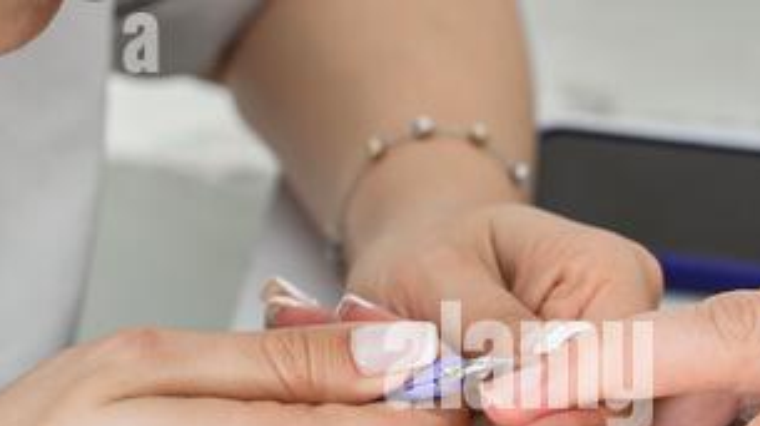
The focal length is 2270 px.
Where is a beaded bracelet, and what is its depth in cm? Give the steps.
Position in the image: (414, 138)
Opposite edges: (345, 193), (489, 140)
Size in pixels = sqrt((489 - 345)**2 + (193 - 140)**2) = 153 px
Actual size ~ 4.3 cm
Distance = focal length * actual size / size in pixels = 2270 * 4.3 / 153 = 63.8 cm
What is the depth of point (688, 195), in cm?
65.2
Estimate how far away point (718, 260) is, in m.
0.62
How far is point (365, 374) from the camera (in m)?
0.49
